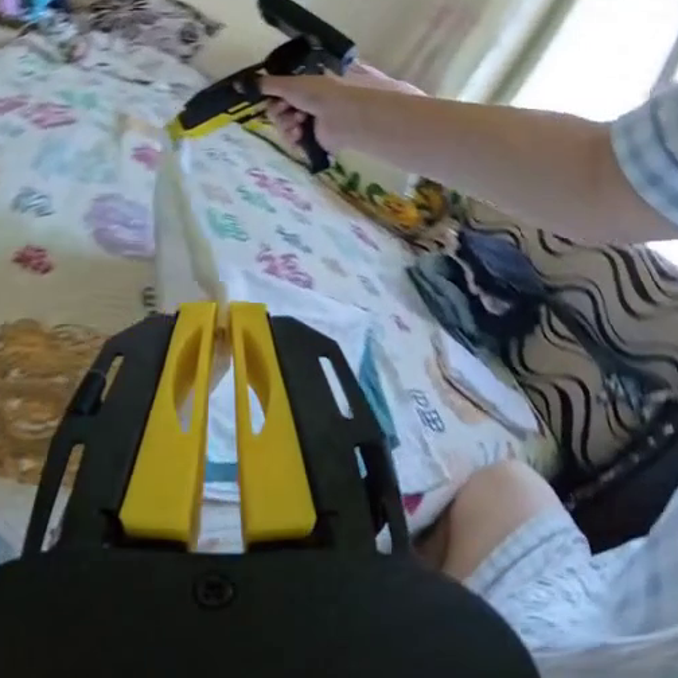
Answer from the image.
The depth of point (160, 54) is 1.50 m.
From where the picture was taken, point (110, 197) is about 0.61 m away.
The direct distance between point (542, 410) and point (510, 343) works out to 0.28 m.
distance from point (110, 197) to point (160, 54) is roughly 1.61 m
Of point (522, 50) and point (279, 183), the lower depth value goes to point (279, 183).
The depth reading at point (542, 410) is 1.32 m.
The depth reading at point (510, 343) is 1.43 m.
